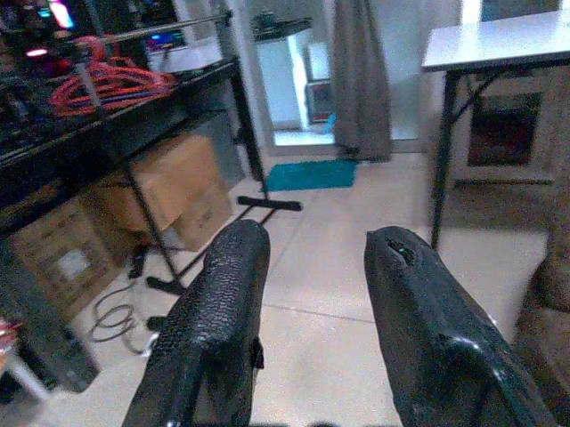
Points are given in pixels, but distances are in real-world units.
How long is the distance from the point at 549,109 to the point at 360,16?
2.728 ft

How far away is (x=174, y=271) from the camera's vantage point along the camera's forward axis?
1.28 m

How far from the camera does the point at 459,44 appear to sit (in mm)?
983

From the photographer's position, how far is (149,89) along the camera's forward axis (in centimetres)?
102.5

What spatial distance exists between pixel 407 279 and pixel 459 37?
47.78 inches

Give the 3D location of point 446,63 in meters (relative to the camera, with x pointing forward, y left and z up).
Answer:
(0.843, -0.358, 0.346)

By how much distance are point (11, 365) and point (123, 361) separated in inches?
11.10

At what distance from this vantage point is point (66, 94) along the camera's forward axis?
1.06 metres

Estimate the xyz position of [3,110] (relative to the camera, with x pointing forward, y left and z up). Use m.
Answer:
(1.121, 0.891, 0.317)

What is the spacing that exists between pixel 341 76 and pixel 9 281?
1485 mm

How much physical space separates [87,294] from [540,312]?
1.43m

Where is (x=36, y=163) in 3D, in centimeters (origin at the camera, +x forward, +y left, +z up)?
(94.5, 66.3, 13.1)

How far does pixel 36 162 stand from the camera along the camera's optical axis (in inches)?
37.09

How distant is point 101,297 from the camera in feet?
4.62

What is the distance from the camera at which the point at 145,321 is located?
1258 mm

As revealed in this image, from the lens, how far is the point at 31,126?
1.06 m

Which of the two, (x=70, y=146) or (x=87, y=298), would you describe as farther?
(x=87, y=298)

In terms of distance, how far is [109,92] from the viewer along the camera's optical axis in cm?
102.4

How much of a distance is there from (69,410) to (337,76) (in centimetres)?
163.2
